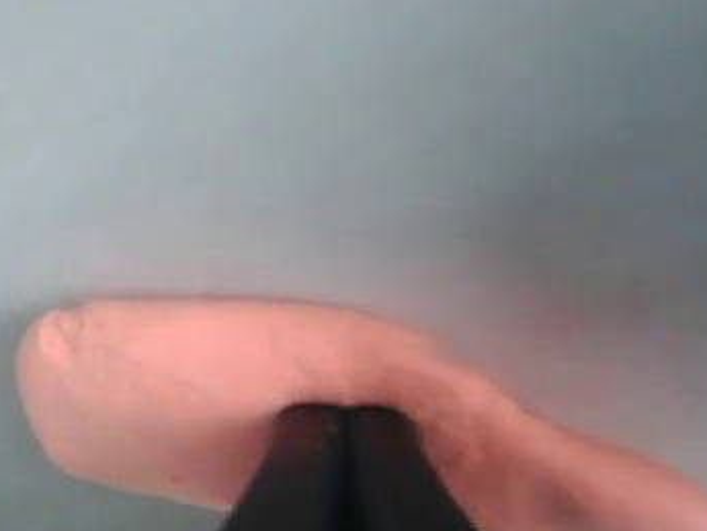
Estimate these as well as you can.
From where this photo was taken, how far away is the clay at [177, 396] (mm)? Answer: Close to 104 mm.
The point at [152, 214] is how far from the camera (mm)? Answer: I'd say 97 mm.
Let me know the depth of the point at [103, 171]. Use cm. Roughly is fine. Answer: 10 cm, roughly.
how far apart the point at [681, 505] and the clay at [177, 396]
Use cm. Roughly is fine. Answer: Best guess: 5 cm.
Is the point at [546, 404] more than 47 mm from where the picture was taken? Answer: Yes.
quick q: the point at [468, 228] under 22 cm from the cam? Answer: Yes.
